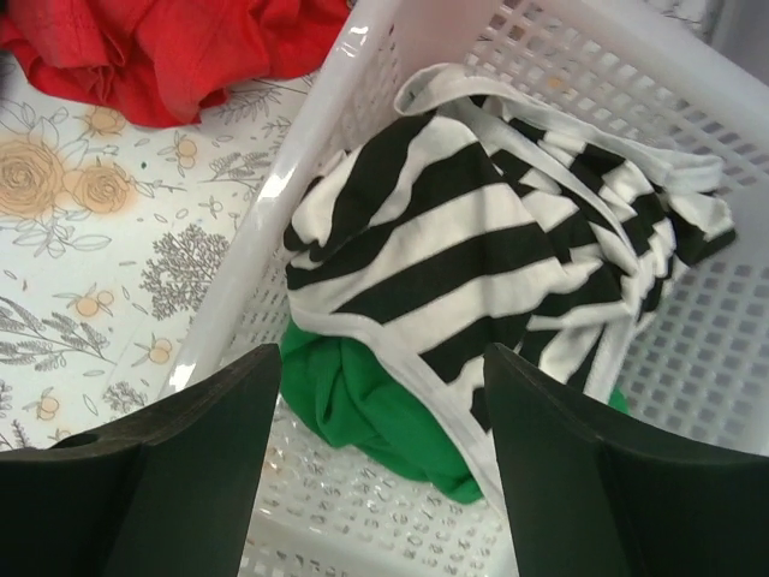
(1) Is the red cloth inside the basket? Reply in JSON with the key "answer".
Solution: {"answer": "no"}
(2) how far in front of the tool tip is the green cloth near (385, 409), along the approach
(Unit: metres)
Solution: 0.030 metres
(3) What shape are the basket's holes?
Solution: The holes in the white basket look like small rounded rectangles.
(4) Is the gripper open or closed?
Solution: The gripper is open, with a wide gap between its two black fingers.
